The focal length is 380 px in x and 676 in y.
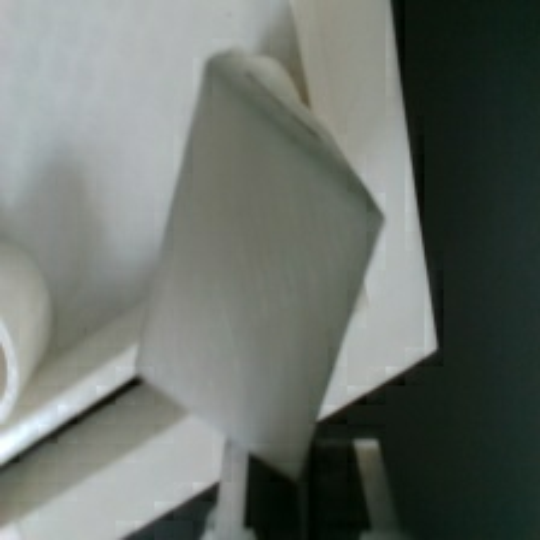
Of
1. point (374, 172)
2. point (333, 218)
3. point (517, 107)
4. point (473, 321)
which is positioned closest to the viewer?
point (333, 218)

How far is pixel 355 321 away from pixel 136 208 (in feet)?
0.29

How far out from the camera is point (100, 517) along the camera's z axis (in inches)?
6.04

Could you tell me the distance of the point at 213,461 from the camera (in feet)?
0.48

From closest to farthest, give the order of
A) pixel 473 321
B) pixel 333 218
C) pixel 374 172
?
pixel 333 218 < pixel 374 172 < pixel 473 321

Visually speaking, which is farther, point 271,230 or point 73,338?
point 73,338

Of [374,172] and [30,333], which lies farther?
[30,333]

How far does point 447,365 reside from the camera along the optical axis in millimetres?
173

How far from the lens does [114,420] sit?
154 mm

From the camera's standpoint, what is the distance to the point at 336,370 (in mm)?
140

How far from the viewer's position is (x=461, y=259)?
161 mm

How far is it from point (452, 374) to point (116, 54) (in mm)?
160

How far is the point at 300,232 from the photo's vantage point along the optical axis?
0.229ft

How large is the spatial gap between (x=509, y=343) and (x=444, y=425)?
0.04 metres

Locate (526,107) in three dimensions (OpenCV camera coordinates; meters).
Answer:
(0.098, -0.035, 0.148)

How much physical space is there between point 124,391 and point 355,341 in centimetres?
9.6

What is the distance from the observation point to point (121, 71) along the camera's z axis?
142mm

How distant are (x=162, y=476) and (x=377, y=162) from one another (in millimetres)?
104

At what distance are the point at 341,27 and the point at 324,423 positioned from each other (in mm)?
104

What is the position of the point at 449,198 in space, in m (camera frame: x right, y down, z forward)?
(0.071, -0.015, 0.155)

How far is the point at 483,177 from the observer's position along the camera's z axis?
154 millimetres

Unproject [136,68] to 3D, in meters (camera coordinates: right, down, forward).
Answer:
(-0.051, -0.041, 0.142)

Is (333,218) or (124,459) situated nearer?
(333,218)
